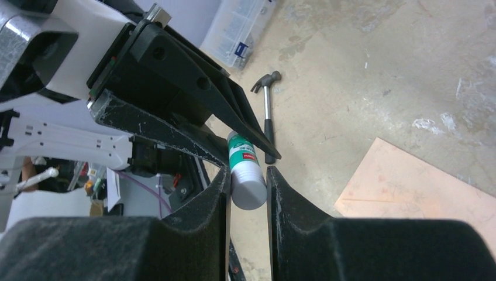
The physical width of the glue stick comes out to 18 mm.
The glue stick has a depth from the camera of 137 mm.
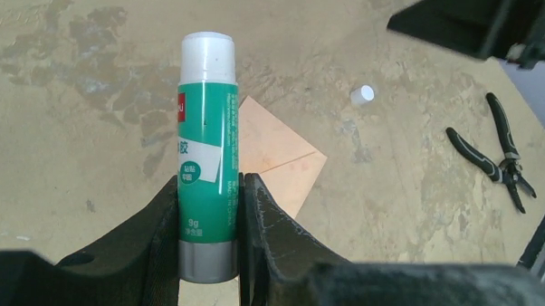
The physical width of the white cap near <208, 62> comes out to 16 mm.
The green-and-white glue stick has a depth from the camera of 115 mm.
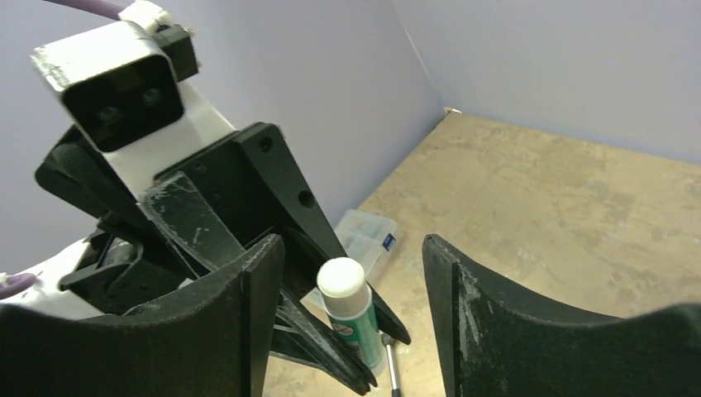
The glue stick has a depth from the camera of 135 mm.
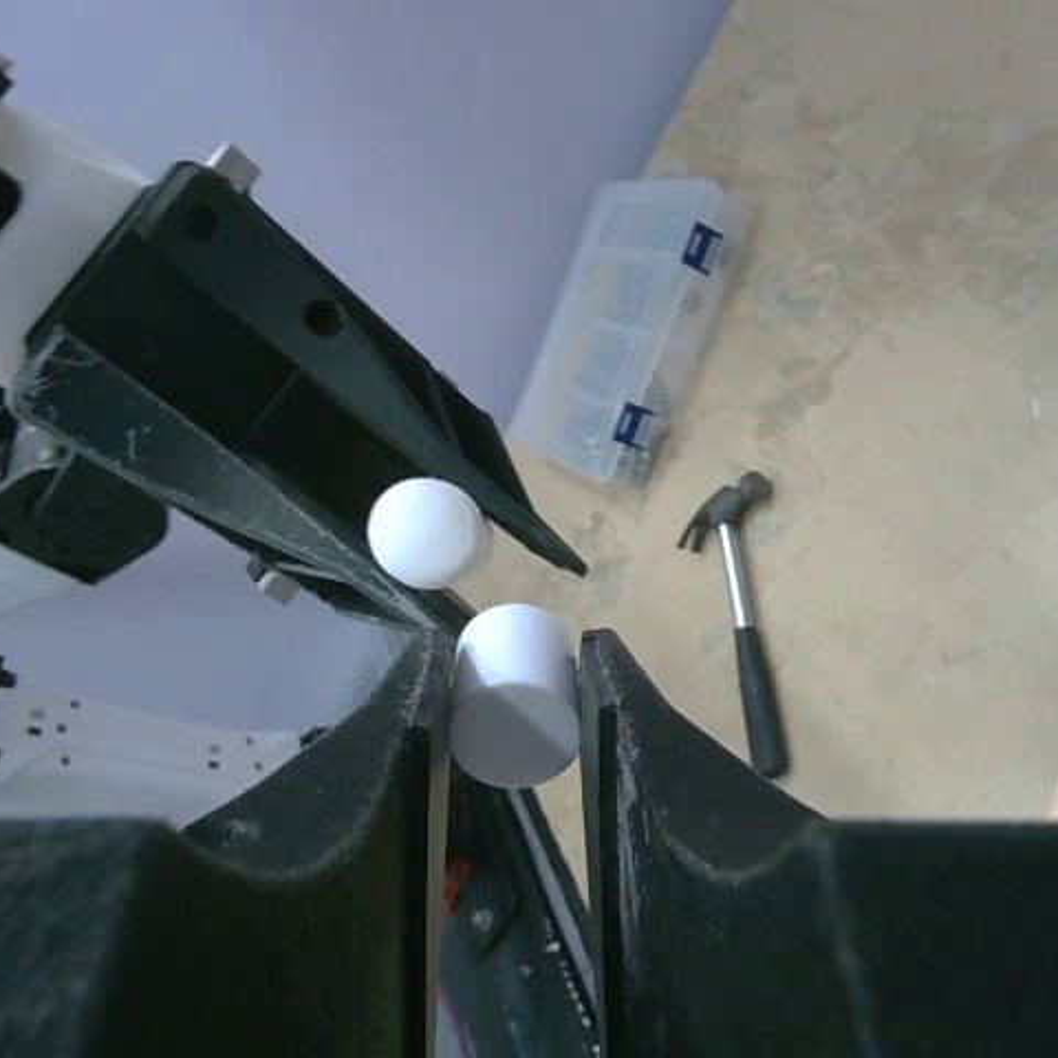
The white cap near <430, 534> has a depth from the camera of 159 mm.
